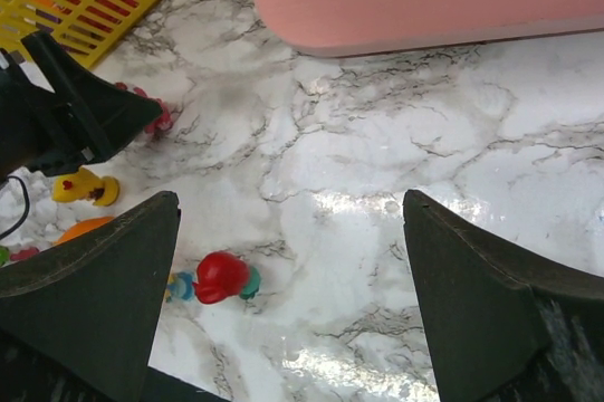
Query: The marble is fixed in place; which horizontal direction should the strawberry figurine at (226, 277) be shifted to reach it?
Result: right
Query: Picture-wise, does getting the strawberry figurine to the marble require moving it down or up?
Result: up
